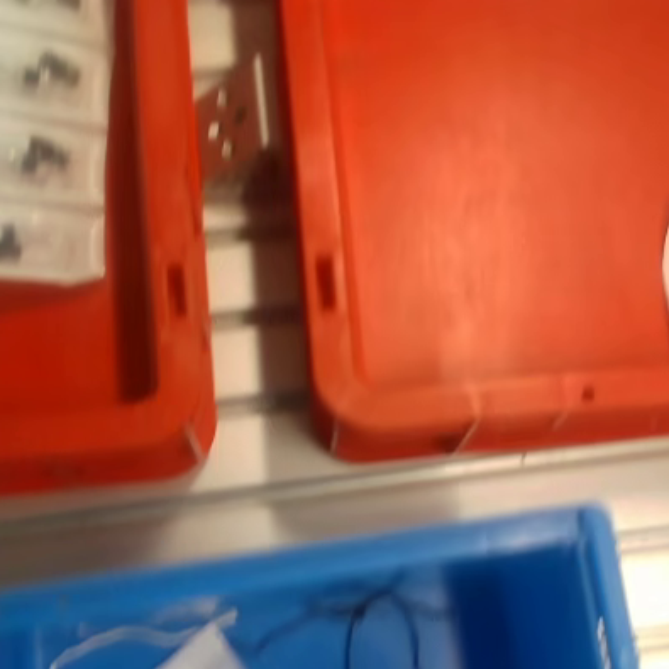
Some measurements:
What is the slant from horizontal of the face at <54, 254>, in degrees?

24

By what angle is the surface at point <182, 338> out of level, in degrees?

2

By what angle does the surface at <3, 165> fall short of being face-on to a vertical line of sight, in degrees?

26

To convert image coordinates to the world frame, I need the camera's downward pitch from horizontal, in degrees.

72

